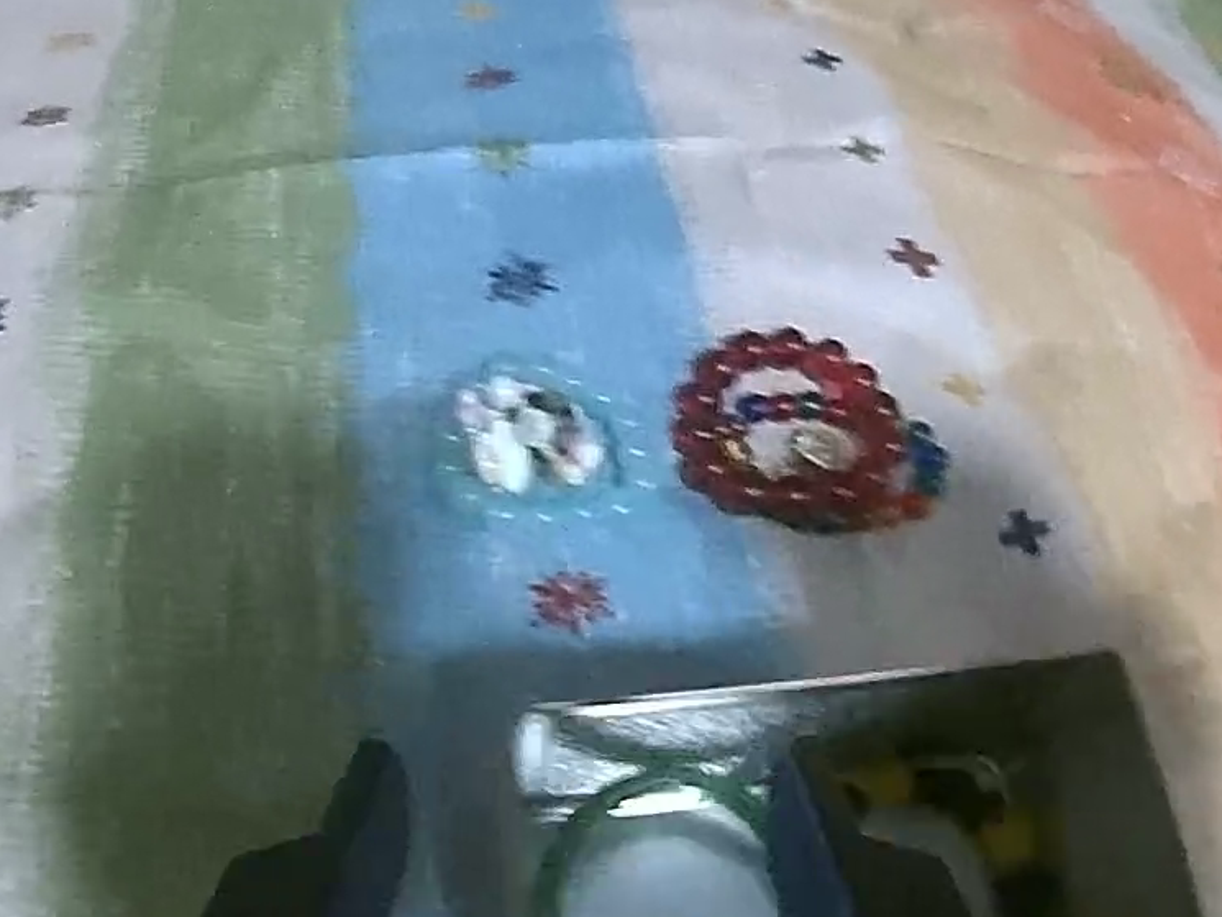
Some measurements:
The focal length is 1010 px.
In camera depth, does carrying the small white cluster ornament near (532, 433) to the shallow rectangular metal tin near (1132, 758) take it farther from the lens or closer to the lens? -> Closer
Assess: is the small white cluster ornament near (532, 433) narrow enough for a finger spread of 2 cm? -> No
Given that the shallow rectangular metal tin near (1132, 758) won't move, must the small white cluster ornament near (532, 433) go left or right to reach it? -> Right
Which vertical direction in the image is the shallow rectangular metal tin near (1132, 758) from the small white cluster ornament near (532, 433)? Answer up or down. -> Down
